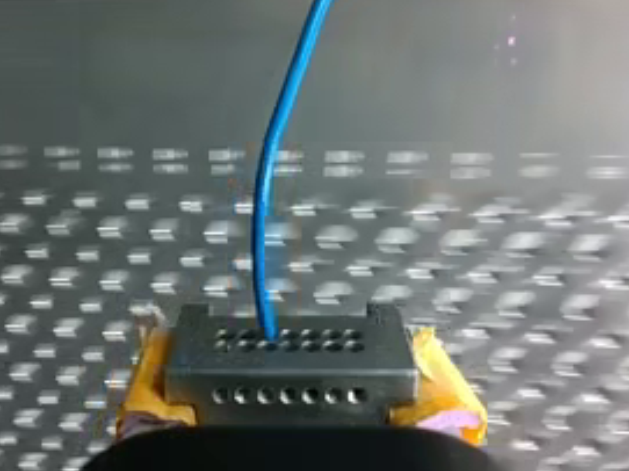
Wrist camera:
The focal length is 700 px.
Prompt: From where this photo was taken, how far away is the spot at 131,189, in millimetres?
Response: 242

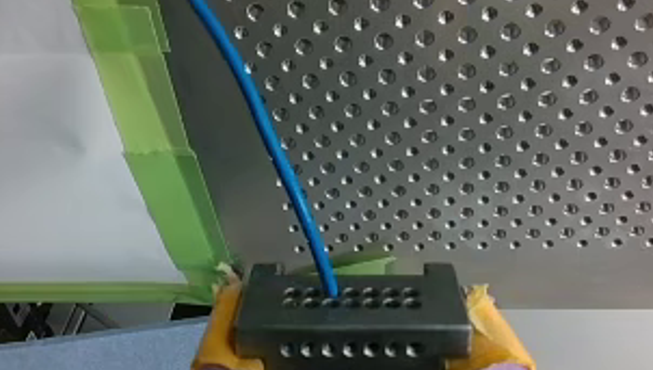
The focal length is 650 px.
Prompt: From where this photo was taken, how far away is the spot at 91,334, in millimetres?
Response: 501

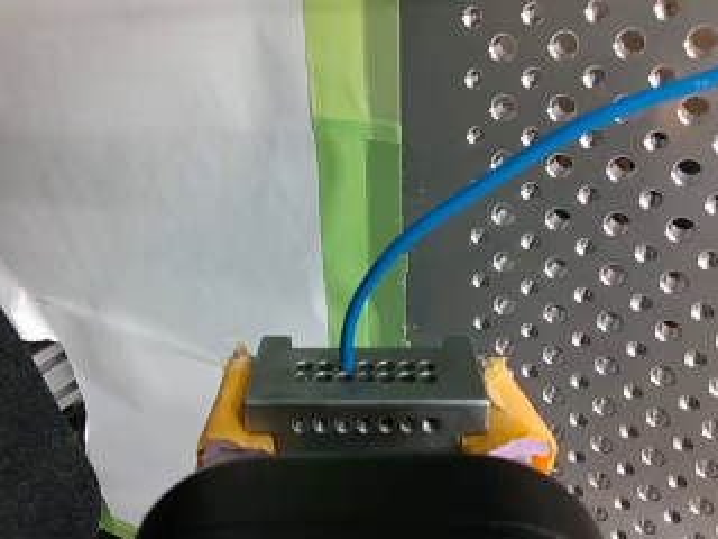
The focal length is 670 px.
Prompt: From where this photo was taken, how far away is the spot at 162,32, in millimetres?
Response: 300

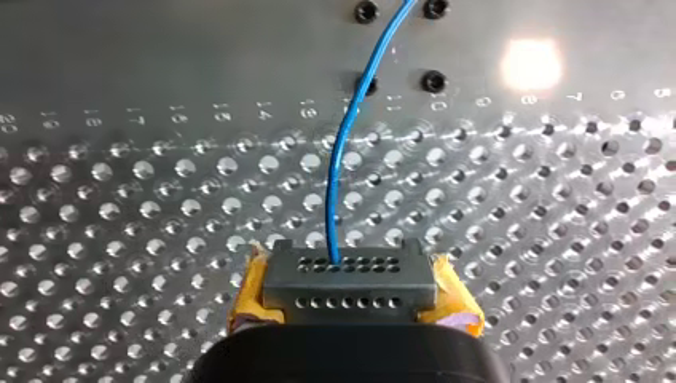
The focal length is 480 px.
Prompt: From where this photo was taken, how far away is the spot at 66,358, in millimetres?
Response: 263

